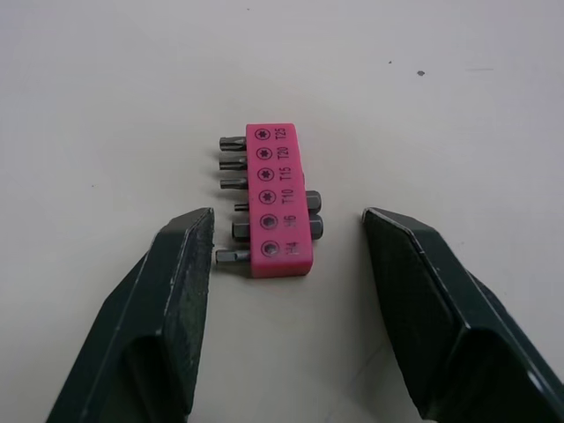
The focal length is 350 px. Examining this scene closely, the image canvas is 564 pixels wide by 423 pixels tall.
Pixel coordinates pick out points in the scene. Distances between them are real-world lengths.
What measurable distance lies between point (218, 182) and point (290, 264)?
0.038 meters

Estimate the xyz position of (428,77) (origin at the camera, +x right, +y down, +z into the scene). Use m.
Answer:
(0.055, -0.051, 0.130)

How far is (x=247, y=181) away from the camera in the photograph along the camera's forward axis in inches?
4.08

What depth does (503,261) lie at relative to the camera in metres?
0.097

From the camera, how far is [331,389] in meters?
0.082

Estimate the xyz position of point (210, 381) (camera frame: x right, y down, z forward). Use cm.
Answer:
(-1.7, 4.1, 8.2)

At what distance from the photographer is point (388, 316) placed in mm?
86

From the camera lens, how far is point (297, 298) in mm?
93

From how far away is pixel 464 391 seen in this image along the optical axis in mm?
62

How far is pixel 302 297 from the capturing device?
93 millimetres

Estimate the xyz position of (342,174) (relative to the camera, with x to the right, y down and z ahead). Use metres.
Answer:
(0.019, -0.012, 0.109)

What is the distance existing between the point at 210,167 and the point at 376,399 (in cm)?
7.9

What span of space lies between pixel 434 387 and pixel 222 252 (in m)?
0.057

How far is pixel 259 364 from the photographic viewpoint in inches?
3.33

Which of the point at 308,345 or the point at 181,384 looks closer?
the point at 181,384

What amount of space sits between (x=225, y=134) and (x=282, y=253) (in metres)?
0.049

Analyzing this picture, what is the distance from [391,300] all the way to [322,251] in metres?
0.024

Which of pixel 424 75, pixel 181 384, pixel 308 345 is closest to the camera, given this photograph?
pixel 181 384

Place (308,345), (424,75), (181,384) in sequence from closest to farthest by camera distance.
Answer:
1. (181,384)
2. (308,345)
3. (424,75)

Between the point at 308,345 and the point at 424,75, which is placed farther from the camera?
the point at 424,75

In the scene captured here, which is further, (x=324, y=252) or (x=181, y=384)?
(x=324, y=252)

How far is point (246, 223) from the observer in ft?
0.309

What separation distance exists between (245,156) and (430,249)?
6.2cm
